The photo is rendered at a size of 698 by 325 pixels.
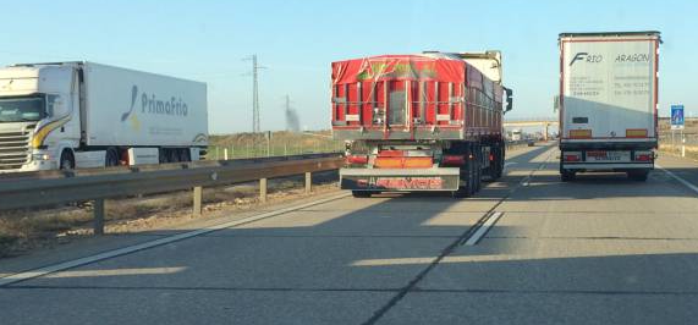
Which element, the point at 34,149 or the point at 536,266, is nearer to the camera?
the point at 536,266

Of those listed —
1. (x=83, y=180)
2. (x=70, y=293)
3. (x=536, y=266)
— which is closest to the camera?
(x=70, y=293)

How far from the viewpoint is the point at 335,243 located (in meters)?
9.72

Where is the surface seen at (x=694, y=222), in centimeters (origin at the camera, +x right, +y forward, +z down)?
(541, 1196, 95)

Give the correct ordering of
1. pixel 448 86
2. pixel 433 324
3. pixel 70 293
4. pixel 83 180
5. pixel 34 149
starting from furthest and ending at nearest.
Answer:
pixel 34 149, pixel 448 86, pixel 83 180, pixel 70 293, pixel 433 324

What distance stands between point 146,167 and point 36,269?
56.1 feet

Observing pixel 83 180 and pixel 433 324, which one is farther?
pixel 83 180

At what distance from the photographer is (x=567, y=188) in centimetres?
2010

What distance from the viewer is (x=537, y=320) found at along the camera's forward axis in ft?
18.8

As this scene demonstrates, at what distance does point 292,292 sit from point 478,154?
1256 centimetres

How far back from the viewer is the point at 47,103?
869 inches

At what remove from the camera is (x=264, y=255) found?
878cm

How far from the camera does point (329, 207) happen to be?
49.1 ft

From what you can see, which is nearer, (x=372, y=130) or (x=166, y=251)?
(x=166, y=251)

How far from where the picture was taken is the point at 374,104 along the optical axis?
637 inches

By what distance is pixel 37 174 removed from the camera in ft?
64.7

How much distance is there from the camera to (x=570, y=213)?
13.6 metres

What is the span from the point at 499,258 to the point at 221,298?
11.4ft

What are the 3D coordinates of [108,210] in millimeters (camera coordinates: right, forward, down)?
(-4724, 14956, 947)

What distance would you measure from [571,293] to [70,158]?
64.6 feet

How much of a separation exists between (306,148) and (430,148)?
206 feet

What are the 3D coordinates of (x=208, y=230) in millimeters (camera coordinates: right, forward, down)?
(-2064, 11201, 996)

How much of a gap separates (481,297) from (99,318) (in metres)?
3.12
